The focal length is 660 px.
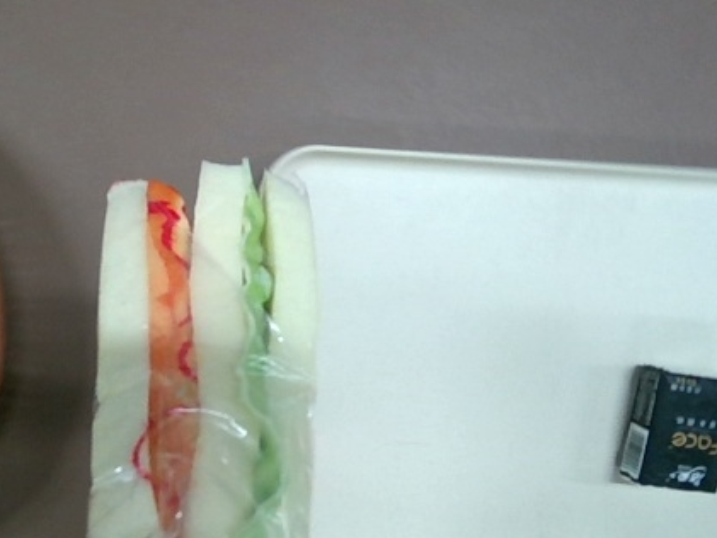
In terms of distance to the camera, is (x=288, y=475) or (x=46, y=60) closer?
(x=288, y=475)

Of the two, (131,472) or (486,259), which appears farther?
(486,259)

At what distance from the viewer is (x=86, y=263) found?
1.255 ft

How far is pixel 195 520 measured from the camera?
0.12m

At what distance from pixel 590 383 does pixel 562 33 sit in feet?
0.70

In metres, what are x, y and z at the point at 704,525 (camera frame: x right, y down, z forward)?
(0.227, 0.170, 0.444)

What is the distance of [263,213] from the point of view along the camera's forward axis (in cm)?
16.5

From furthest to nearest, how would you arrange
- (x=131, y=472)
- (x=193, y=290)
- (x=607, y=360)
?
(x=607, y=360) > (x=193, y=290) > (x=131, y=472)

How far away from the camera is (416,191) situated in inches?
16.06

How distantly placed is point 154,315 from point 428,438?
0.31m

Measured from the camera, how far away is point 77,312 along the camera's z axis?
38.2 cm

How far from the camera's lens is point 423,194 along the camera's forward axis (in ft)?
1.34

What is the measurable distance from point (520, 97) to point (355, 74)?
0.10 m

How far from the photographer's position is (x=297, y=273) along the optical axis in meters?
0.16

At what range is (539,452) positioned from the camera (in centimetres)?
42.6

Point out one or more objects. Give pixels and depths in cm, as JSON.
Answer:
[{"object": "sandwich", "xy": [196, 452], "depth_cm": 12.3}]

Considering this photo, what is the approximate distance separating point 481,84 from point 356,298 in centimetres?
14.8

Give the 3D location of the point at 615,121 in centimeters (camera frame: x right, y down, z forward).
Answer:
(15.5, -8.9, 42.6)
